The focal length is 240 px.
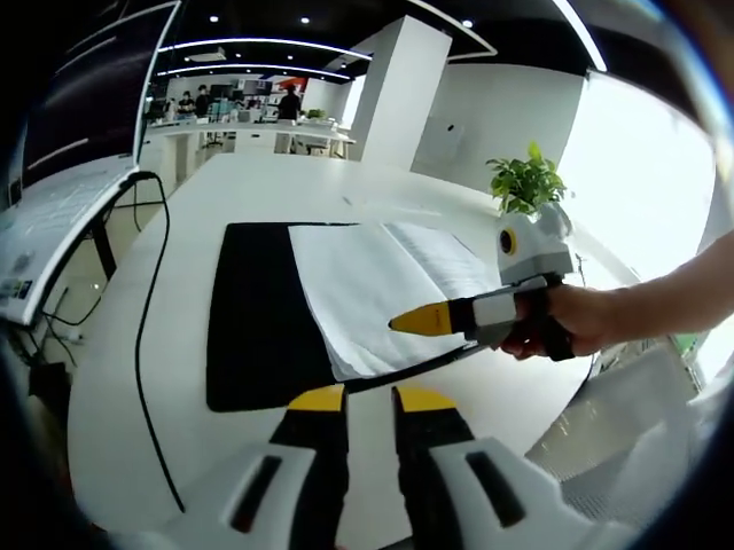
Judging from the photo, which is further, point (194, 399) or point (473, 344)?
point (473, 344)

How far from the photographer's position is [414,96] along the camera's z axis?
2362 millimetres

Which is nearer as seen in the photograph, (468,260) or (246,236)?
(246,236)

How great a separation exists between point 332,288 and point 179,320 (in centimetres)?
18.9

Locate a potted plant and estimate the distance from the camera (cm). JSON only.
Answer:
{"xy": [524, 185], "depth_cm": 75.3}

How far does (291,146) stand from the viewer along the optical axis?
3939mm

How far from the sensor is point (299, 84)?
4995 mm

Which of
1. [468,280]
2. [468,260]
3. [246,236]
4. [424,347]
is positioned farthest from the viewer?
[468,260]

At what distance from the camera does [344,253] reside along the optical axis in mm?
368

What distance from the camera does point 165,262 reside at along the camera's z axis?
0.25 m

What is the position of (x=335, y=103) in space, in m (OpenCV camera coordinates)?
(-1.014, -5.064, 5.764)

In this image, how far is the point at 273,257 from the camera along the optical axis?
1.054 feet

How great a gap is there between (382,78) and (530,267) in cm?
301.7

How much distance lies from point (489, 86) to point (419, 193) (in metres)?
3.03

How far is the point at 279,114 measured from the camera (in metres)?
3.49

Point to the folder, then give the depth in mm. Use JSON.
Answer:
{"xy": [258, 316], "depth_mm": 234}

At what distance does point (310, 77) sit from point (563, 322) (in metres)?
7.59

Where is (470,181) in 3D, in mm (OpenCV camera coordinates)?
(1324, -1234, 2811)

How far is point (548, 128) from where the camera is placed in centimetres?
174.2
